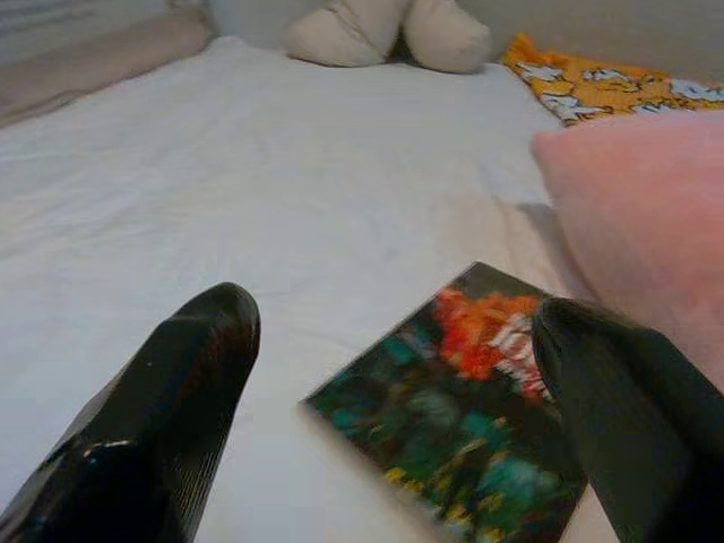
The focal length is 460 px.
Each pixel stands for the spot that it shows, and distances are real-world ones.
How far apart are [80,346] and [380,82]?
2.436 ft

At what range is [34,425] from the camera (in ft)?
0.84

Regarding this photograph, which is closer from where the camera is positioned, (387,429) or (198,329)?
(198,329)

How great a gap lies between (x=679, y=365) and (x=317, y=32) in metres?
1.03

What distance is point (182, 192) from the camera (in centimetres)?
47.4

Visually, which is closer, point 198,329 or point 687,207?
point 198,329

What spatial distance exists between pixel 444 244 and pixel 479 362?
153mm

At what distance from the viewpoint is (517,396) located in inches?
10.78

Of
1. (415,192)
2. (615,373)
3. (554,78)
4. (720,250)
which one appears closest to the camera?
(615,373)

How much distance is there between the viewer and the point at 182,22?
1013mm

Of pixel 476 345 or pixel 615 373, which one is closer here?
pixel 615 373

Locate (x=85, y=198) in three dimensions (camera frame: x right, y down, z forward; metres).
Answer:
(-0.274, -0.068, 0.451)

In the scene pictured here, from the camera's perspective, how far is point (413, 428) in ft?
0.84

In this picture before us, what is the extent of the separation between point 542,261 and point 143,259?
0.34 meters

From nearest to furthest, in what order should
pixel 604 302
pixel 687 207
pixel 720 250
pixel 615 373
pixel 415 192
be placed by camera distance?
pixel 615 373 → pixel 720 250 → pixel 687 207 → pixel 604 302 → pixel 415 192

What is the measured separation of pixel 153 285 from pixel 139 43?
0.73m

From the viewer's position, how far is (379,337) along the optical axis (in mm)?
315

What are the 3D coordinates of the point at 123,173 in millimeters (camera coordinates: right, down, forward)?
(-261, -103, 499)

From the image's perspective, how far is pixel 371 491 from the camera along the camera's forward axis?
233mm

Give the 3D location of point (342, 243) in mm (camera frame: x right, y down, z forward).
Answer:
(-18, -21, 416)

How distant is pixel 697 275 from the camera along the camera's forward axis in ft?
0.77

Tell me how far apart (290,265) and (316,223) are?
0.07 meters

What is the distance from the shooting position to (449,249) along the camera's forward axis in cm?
41.5
